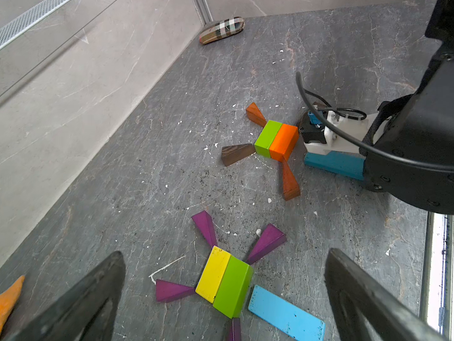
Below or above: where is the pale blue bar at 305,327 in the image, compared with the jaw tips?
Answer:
below
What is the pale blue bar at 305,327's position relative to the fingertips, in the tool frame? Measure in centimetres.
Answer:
right: 9.1, down: 19.2, forward: 6.2
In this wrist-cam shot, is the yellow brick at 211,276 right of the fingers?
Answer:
no
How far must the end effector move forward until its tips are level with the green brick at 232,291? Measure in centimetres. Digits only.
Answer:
9.8
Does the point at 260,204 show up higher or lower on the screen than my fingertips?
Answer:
higher
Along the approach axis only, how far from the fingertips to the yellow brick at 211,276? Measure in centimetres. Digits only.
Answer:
11.6
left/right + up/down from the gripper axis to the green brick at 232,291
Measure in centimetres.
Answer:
right: 1.0, down: 18.9
